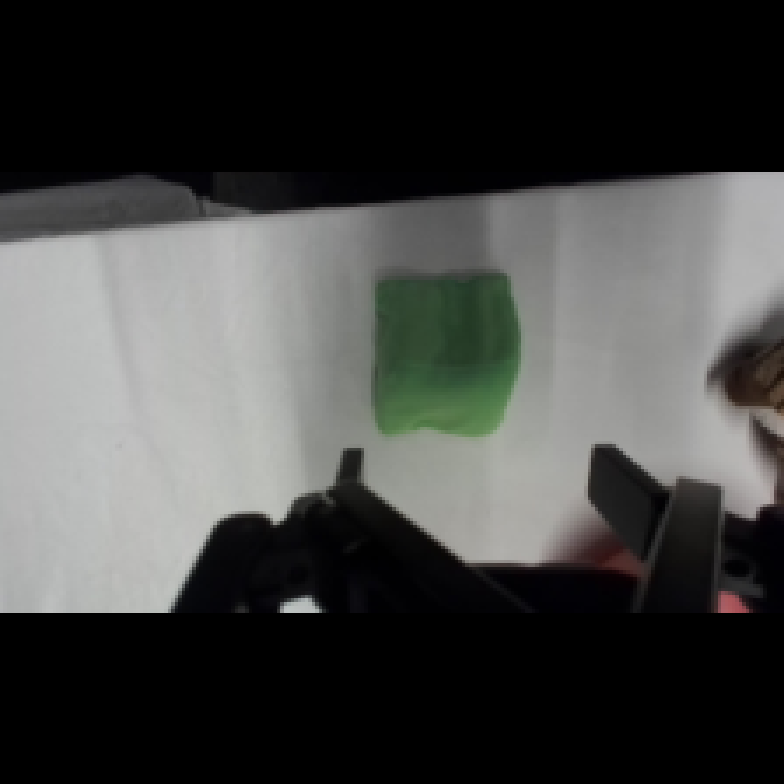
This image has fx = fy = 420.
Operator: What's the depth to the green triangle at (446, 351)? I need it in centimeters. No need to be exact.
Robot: The green triangle at (446, 351) sits about 23 cm away.
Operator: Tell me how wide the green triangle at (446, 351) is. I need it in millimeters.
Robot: It's about 77 mm across.
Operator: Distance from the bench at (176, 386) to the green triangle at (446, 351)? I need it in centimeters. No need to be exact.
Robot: Estimated: 17 cm.
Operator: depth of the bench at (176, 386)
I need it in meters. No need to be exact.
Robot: About 0.27 m from the camera.
